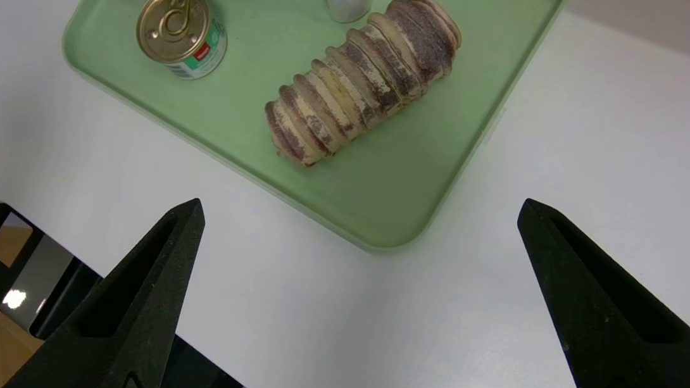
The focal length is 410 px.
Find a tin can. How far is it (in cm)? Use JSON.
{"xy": [178, 30], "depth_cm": 32.7}
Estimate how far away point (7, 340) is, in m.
1.293
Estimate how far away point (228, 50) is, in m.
0.355
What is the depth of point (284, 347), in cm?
31.7
